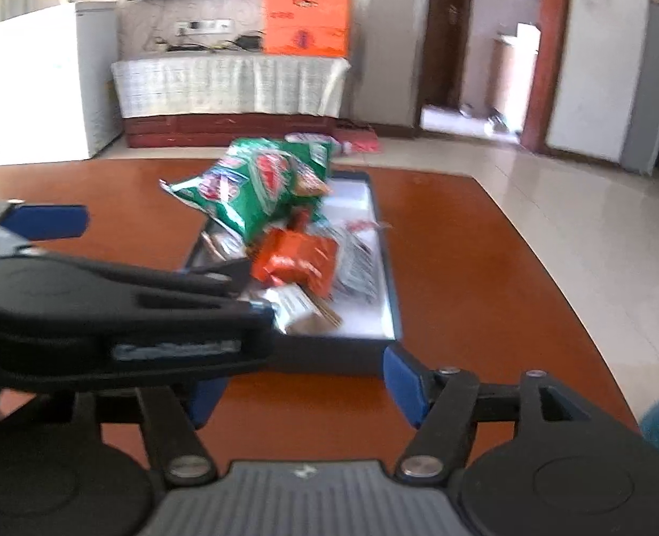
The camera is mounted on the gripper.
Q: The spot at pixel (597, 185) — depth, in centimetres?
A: 208.9 cm
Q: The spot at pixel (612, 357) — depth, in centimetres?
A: 89.2 cm
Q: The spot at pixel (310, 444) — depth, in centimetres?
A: 24.4 cm
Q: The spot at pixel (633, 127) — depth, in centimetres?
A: 223.8 cm
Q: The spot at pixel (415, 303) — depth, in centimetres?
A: 36.8 cm
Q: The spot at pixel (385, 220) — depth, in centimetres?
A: 48.7 cm
